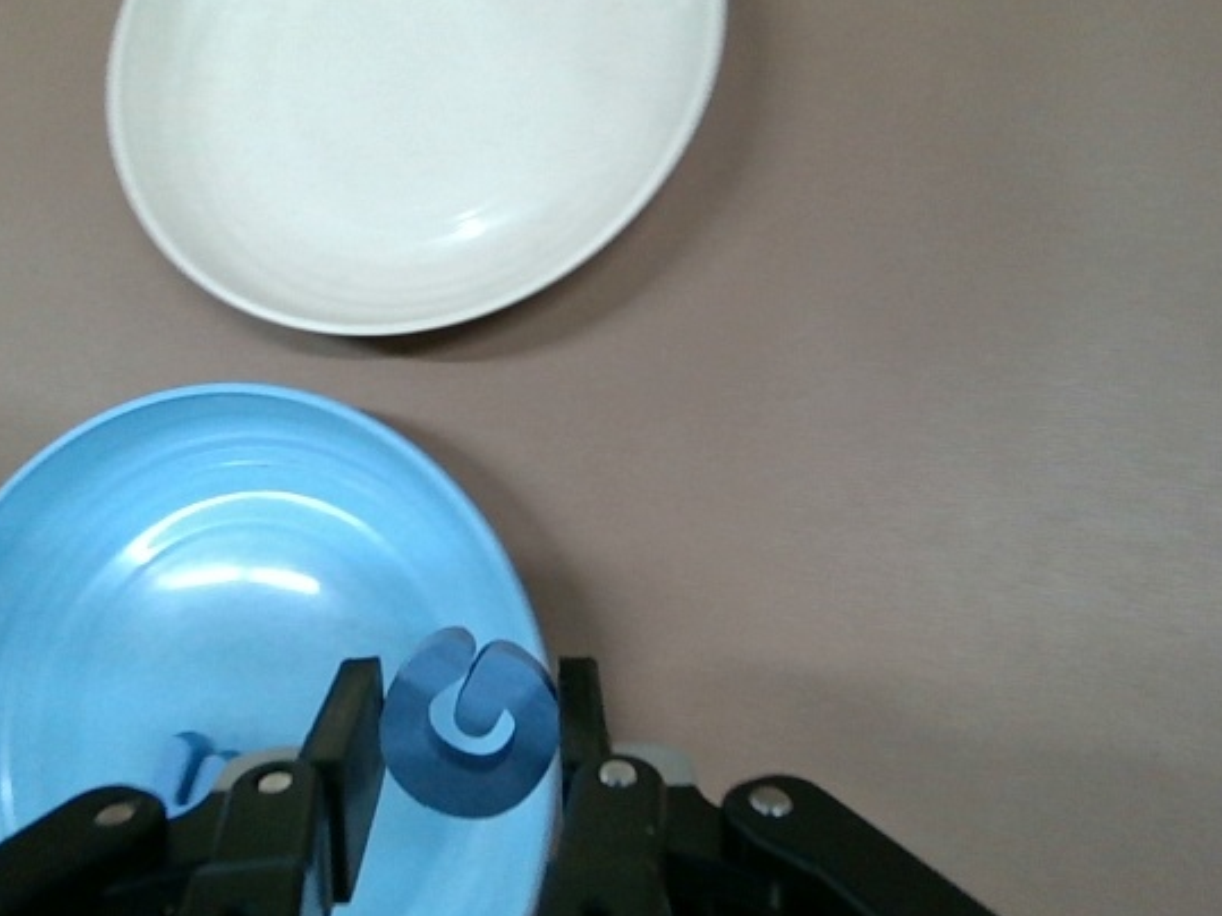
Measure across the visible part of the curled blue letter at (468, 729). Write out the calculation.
Actual size ≈ 2.9 cm
Endpoints: (444, 812), (495, 643)
Apparent size = √((495 − 444)² + (812 − 643)²) = 177 px
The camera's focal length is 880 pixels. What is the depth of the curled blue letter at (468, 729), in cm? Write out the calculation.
Distance = focal length × actual size ÷ apparent size = 880 × 2.9 ÷ 177 = 14.4 cm
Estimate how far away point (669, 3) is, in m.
0.260
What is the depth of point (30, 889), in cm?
9.5
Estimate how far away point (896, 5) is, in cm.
25.5
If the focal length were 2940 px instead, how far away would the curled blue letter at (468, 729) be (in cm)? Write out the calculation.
Distance = focal length × actual size ÷ apparent size = 2940 × 2.9 ÷ 177 = 48.2 cm
